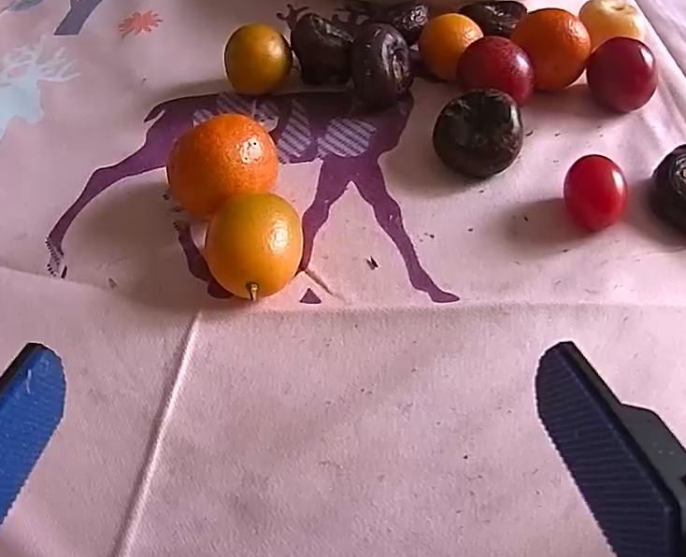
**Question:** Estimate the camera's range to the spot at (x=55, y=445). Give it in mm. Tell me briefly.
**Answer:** The spot at (x=55, y=445) sits 176 mm from the camera.

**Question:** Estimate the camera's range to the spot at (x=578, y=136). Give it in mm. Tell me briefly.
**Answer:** The spot at (x=578, y=136) sits 265 mm from the camera.

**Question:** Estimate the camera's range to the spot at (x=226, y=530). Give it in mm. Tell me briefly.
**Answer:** The spot at (x=226, y=530) sits 158 mm from the camera.

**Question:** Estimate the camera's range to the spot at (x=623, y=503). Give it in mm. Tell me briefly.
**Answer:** The spot at (x=623, y=503) sits 78 mm from the camera.

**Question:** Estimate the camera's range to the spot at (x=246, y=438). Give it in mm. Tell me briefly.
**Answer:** The spot at (x=246, y=438) sits 178 mm from the camera.

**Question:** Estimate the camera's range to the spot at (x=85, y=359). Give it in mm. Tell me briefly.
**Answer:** The spot at (x=85, y=359) sits 199 mm from the camera.

